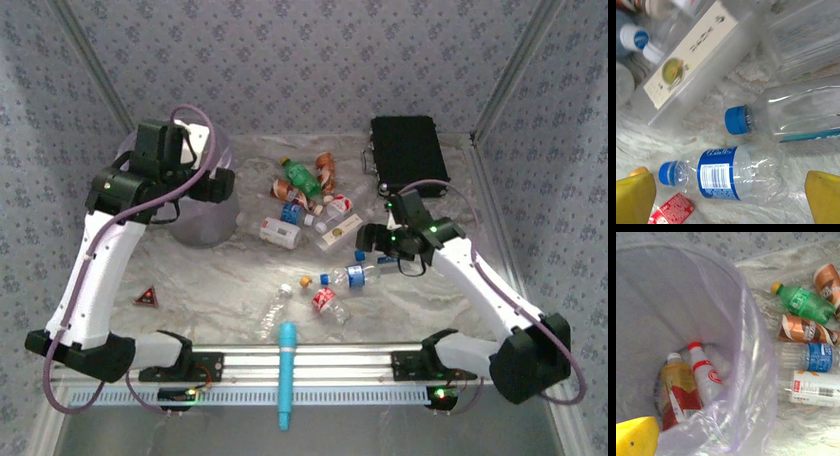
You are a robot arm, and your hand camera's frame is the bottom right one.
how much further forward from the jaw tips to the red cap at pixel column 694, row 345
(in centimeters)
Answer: 36 centimeters
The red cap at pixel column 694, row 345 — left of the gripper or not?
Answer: yep
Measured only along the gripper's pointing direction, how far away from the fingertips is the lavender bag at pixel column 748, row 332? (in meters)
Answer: 0.09 meters
